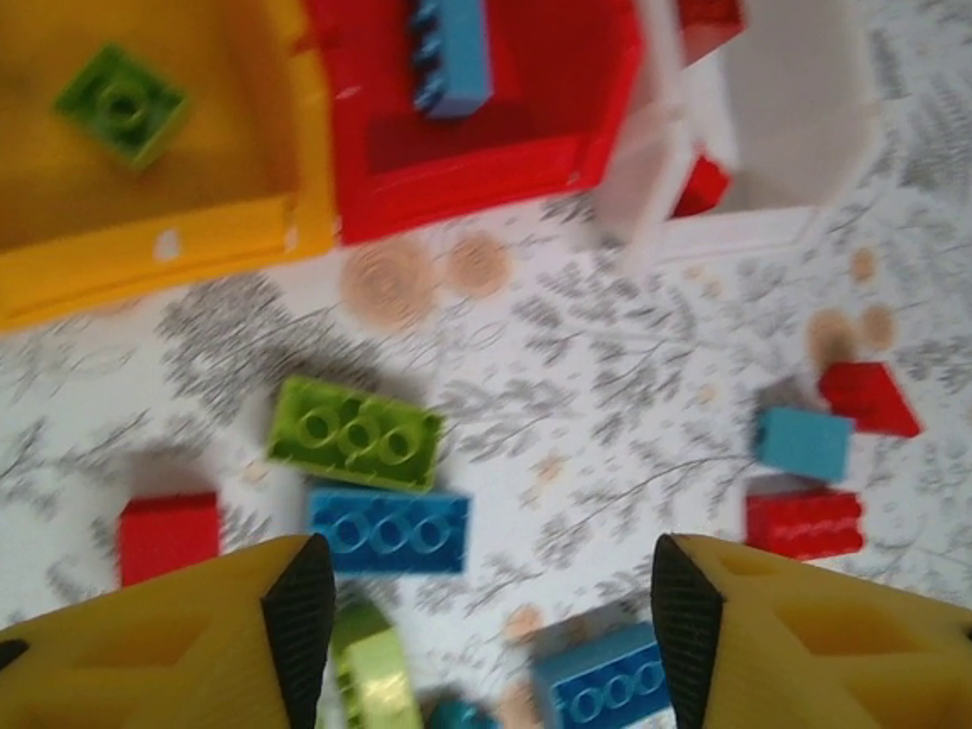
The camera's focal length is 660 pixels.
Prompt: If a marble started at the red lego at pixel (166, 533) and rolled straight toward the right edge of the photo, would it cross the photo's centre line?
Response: Yes

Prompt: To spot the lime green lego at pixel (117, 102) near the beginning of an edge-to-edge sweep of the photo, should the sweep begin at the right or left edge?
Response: Left

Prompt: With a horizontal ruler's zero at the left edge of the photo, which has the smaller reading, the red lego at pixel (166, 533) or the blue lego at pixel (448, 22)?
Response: The red lego

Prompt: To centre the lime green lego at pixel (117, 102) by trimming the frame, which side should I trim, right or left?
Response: Right

